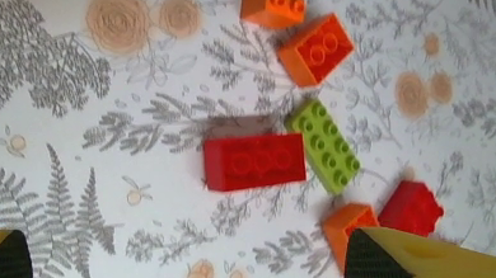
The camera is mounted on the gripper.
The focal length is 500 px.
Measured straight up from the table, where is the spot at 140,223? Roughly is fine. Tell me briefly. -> Relative to the table, the height of the spot at 140,223 is 0 cm.
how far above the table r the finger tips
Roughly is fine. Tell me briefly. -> The tool tip's height over the table is 19 cm.
